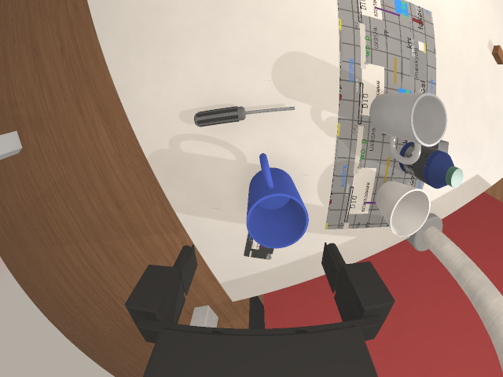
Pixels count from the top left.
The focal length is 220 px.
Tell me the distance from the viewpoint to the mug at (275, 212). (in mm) about 370 mm
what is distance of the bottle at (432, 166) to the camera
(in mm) about 258 mm
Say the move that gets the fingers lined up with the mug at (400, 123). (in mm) 187 mm to the right, then 91 mm up
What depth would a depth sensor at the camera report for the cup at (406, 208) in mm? about 350 mm
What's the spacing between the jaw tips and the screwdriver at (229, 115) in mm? about 227 mm
